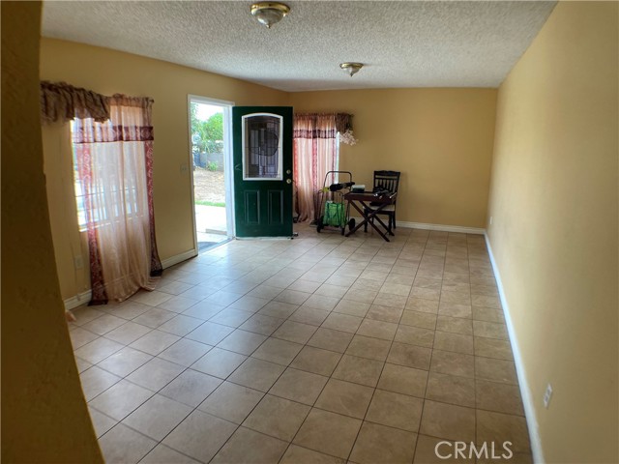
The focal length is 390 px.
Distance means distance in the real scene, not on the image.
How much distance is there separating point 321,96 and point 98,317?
16.5 ft

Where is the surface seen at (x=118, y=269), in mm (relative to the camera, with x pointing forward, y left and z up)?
(3777, 1844, -359)

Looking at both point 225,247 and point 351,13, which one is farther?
point 225,247

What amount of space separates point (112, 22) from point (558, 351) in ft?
11.3

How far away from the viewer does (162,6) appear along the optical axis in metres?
2.52

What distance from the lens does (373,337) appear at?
300 cm

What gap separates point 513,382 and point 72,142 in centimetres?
381

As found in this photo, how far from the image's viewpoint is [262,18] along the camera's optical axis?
257 cm

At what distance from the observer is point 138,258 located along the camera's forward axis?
3.97 metres

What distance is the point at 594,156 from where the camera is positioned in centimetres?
151

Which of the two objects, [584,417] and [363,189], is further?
[363,189]

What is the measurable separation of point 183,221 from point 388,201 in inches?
116

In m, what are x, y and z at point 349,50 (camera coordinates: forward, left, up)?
(3.68, -0.38, 1.71)

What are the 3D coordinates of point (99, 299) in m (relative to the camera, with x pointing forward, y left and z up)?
(3.63, 1.95, -0.62)

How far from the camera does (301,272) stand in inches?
177

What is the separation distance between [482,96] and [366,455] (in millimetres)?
5581

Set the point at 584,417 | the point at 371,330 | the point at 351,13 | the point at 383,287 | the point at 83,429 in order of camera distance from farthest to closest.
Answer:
the point at 383,287, the point at 371,330, the point at 351,13, the point at 584,417, the point at 83,429

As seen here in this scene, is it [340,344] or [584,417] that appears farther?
[340,344]

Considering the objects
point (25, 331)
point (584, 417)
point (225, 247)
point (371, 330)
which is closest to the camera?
point (25, 331)

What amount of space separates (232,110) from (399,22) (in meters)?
3.15

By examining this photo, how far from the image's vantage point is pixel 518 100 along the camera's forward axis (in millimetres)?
3648

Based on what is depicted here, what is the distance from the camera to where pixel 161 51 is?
3.75 m

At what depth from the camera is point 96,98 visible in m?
3.36
